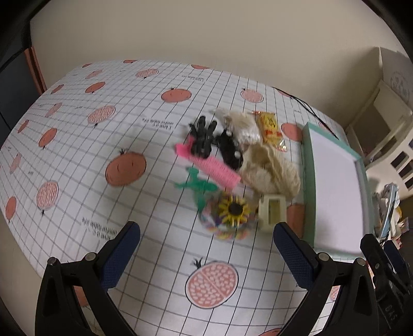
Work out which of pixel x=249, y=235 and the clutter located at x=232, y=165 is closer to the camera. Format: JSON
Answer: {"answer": "pixel x=249, y=235"}
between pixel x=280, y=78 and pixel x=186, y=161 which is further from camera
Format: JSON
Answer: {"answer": "pixel x=280, y=78"}
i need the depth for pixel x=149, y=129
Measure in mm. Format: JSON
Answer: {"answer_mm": 275}
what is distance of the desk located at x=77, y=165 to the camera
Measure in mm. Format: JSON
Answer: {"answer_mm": 221}
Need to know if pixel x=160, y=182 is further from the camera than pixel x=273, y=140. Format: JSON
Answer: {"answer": false}
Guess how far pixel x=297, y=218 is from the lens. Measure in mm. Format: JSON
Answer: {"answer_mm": 225}
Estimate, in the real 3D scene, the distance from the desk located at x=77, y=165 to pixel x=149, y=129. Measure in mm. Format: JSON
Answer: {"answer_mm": 156}
